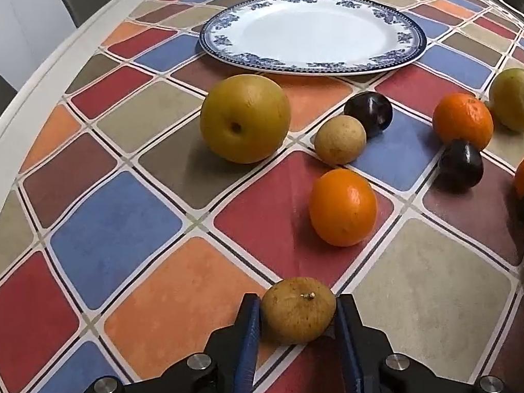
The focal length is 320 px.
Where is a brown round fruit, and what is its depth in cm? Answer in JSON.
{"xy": [299, 306], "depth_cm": 10.3}
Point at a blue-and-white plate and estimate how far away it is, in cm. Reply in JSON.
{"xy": [291, 33], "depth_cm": 26.9}
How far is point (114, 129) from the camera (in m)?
0.201
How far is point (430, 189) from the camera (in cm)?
16.6
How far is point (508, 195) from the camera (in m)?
0.164
